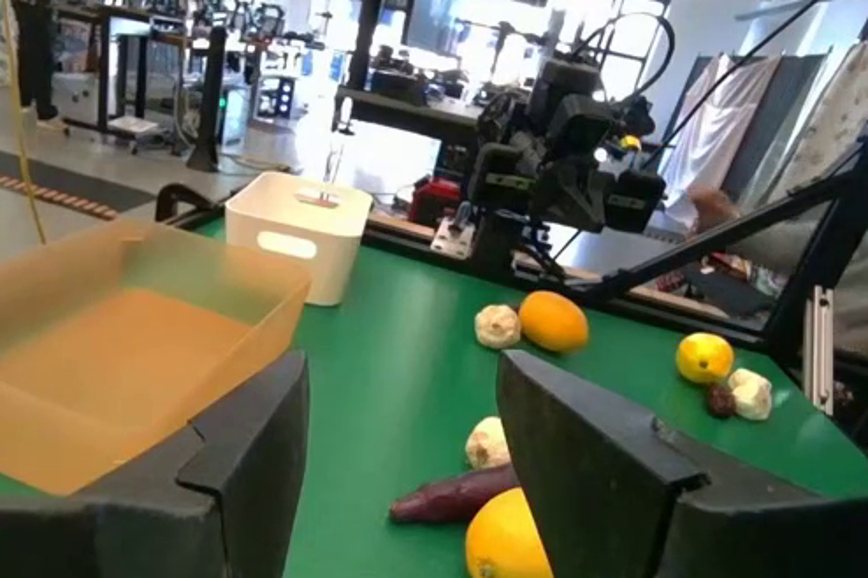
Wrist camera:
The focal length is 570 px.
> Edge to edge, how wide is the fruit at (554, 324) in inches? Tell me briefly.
2.9 in wide.
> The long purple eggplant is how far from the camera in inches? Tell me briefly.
Approximately 13.1 in.
